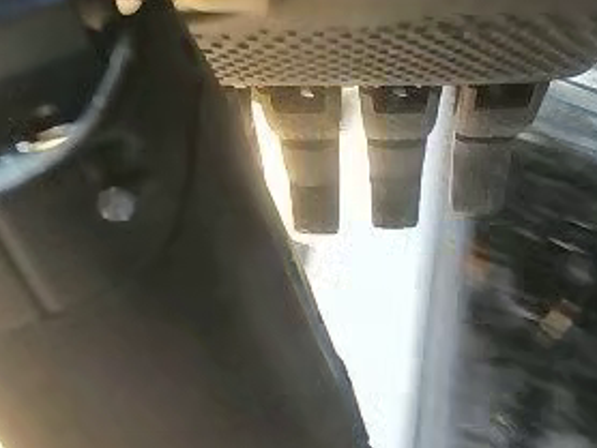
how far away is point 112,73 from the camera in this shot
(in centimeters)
5.1 centimeters
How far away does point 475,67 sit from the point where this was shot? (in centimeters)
7.5 centimeters
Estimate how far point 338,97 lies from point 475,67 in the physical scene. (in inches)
2.3 inches
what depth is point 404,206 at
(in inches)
6.3 inches
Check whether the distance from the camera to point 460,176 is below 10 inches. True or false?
True
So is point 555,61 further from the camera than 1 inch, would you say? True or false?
True
